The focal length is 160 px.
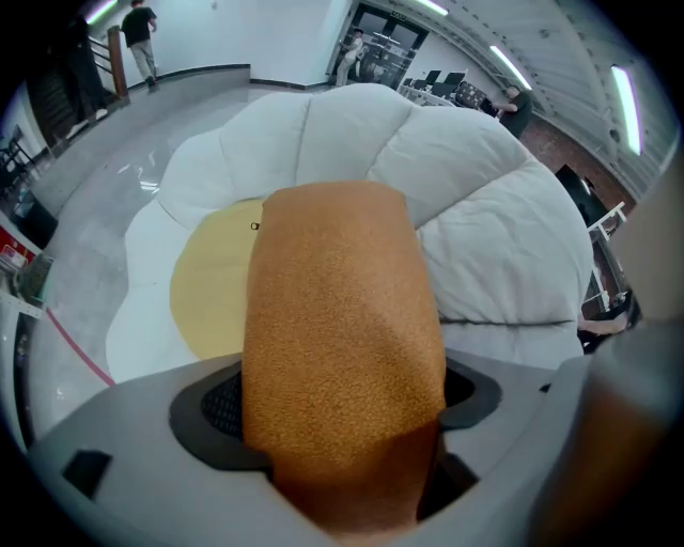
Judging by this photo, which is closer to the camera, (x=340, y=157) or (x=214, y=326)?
(x=214, y=326)

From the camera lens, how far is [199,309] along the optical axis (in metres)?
0.206

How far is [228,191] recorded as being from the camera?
0.278 meters

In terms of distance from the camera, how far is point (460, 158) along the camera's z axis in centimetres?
18.5

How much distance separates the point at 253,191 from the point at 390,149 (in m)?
0.290

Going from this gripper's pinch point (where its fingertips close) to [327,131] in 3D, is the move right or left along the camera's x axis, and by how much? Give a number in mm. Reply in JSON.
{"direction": "left", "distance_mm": 40}

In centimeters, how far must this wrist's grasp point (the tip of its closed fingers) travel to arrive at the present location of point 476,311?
15.5

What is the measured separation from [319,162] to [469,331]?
0.392 m

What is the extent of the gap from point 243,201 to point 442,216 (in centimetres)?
38.1

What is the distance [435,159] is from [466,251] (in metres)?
0.162

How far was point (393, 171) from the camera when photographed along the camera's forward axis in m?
0.253

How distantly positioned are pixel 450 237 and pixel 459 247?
0.061 feet

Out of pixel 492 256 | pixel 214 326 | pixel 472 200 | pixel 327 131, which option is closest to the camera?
pixel 492 256

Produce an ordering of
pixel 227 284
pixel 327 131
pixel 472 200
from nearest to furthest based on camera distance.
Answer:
pixel 472 200, pixel 227 284, pixel 327 131

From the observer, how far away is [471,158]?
0.174m

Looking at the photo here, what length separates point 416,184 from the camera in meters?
0.235

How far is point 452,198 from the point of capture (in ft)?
0.674

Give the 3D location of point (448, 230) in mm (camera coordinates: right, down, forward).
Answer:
(142, -59, 192)

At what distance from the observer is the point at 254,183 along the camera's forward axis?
295mm

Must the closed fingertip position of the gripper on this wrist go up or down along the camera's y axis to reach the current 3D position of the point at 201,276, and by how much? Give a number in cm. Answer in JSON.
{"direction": "up", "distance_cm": 4.9}

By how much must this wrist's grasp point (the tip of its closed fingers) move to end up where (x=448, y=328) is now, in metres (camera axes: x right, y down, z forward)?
(0.124, 0.016, 0.066)

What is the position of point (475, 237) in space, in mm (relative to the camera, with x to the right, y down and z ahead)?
(162, -44, 163)

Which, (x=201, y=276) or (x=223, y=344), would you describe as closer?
(x=223, y=344)

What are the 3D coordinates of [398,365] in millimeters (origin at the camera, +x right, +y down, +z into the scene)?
(25, 42, 65)

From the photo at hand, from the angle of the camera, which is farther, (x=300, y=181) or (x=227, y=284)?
(x=300, y=181)

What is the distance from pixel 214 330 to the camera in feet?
0.659

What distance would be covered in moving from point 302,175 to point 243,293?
0.273m
